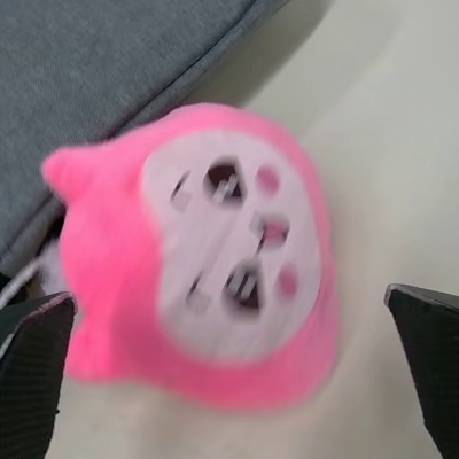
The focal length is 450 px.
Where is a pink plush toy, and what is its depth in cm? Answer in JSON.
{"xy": [197, 263], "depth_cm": 11.5}
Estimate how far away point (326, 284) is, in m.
0.132
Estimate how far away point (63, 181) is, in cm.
12.3
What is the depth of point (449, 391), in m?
0.081
